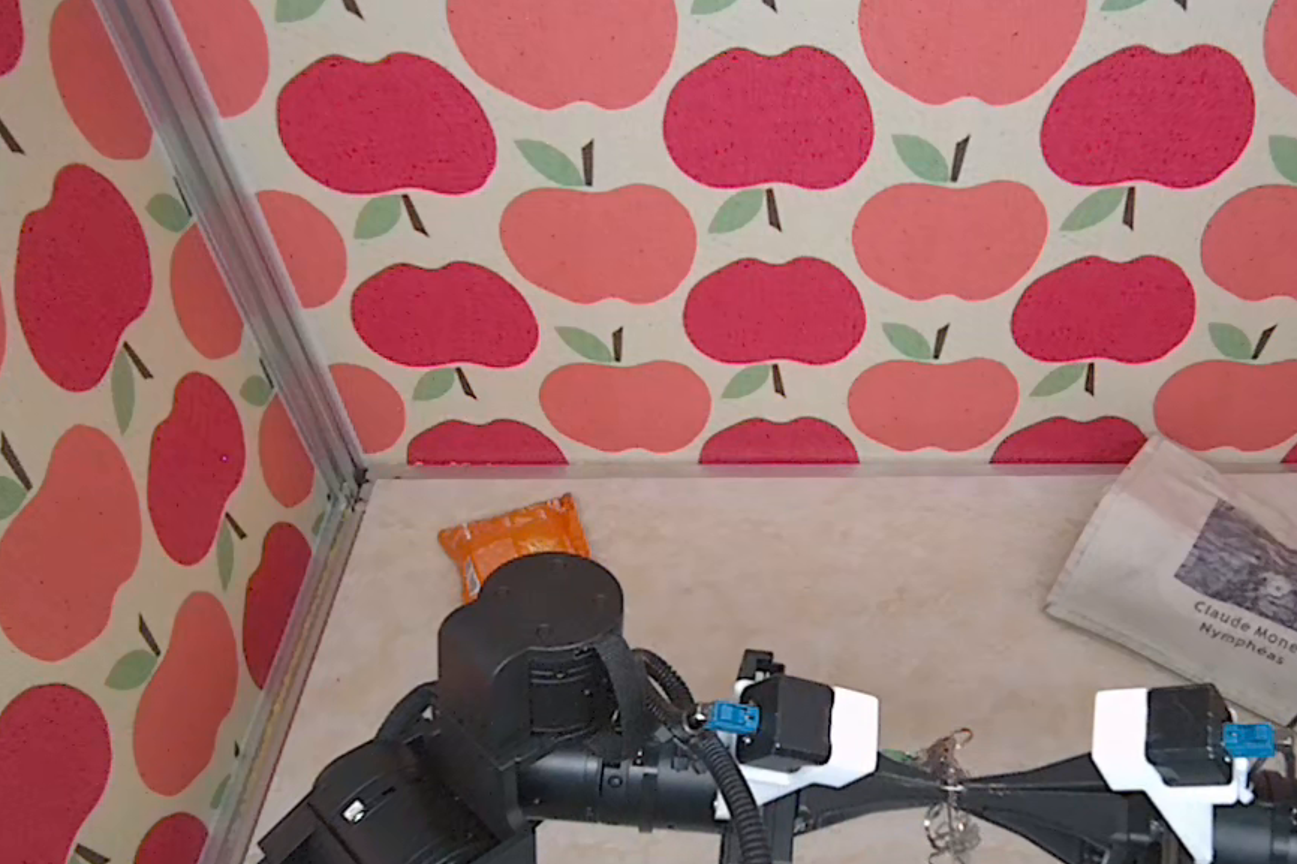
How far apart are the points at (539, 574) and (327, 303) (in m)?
0.822
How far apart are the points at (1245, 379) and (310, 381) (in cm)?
100.3
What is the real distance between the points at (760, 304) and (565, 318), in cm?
20.4
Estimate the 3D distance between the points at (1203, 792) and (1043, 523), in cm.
70.1
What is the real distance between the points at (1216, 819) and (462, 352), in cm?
95.9
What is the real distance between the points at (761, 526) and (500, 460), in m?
0.331
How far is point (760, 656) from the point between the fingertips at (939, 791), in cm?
10.7
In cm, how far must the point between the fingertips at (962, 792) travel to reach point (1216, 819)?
11.3
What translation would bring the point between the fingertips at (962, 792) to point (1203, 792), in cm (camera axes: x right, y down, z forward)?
11.4, 0.1, 0.3
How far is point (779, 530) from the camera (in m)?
1.190
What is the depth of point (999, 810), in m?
0.512
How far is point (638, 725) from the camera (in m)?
0.481
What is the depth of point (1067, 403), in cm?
121.2
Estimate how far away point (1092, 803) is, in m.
0.474
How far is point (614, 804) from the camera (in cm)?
47.5
